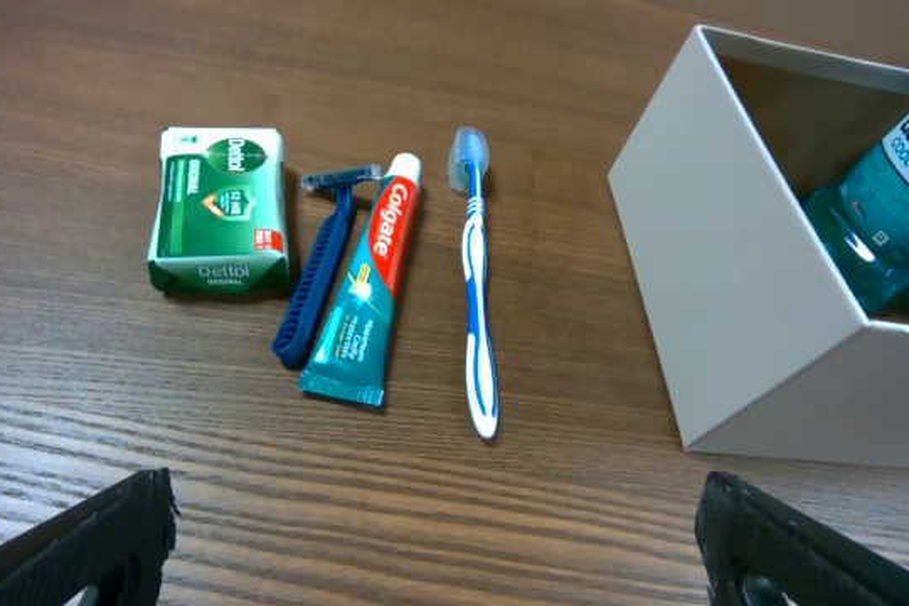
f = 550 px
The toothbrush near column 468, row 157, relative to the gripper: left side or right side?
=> Looks like right.
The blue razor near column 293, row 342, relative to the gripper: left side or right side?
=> Looks like left.
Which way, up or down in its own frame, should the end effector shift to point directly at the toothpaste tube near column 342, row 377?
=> Shift down.
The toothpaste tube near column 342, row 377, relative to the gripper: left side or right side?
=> Looks like left.
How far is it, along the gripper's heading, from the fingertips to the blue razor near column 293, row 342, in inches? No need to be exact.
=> Approx. 5 in.
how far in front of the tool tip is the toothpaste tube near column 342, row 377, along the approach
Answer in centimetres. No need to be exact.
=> Close to 12 cm.
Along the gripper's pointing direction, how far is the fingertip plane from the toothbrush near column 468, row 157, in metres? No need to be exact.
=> Close to 0.24 m.
